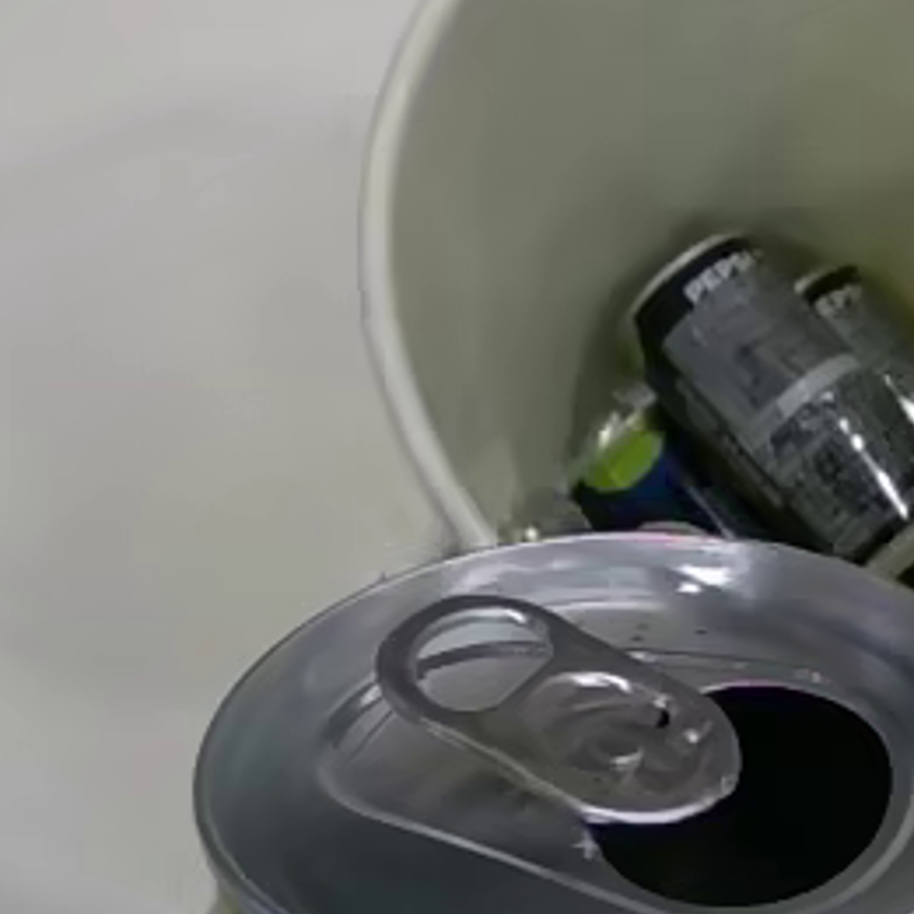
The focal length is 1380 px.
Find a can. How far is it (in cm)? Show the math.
Pixel: (726, 344)
Edges: (737, 485), (869, 364)
Span in the image = √((869 - 737)² + (485 - 364)²) = 179 px
Physical span ≈ 5.1 cm
Depth = focal length × physical span / span in the image = 1380 × 5.1 / 179 = 39.3 cm
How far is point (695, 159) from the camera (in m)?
0.373
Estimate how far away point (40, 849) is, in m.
0.440
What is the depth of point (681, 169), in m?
0.375
